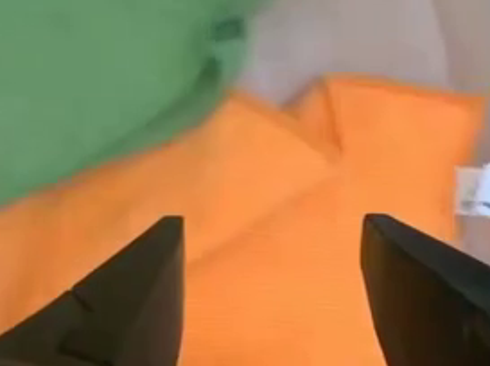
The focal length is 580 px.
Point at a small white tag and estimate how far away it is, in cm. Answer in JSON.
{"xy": [478, 189], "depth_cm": 25.2}
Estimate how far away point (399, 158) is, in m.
0.242
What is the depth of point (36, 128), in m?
0.219
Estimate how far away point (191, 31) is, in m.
0.234
